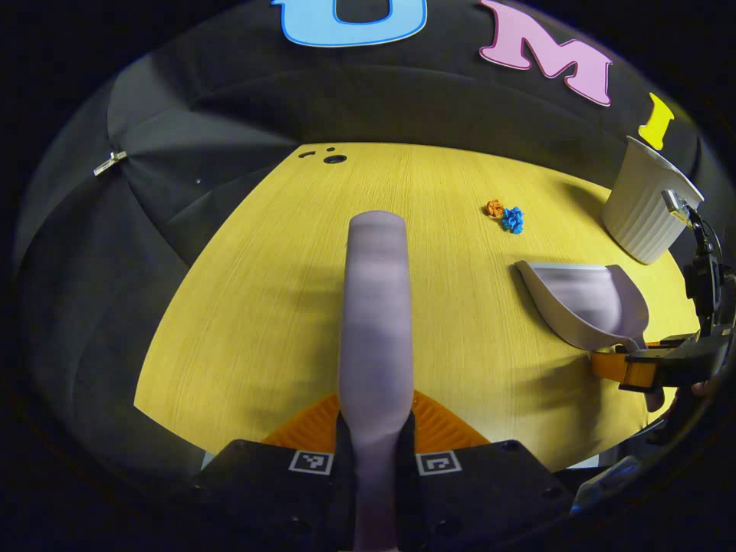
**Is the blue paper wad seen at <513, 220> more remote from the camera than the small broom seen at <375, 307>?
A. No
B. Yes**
B.

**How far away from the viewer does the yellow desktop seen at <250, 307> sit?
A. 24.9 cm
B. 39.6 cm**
A.

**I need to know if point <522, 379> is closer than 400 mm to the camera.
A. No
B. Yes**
B.

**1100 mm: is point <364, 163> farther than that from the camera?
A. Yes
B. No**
B.

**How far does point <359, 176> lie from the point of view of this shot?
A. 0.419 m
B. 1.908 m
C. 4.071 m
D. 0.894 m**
A.

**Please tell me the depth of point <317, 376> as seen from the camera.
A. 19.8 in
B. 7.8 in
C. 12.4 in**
B.

